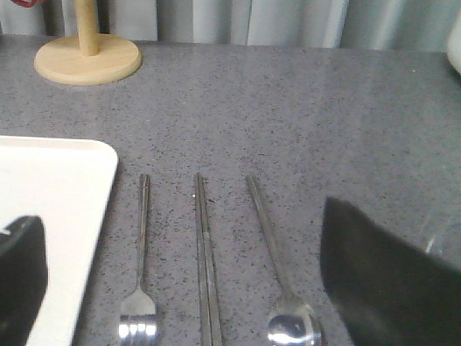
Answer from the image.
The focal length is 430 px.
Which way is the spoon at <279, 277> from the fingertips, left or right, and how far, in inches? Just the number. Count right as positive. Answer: +3
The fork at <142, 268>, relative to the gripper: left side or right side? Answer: left
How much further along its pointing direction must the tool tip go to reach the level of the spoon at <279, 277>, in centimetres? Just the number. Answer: 17
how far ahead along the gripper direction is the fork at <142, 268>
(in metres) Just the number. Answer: 0.17
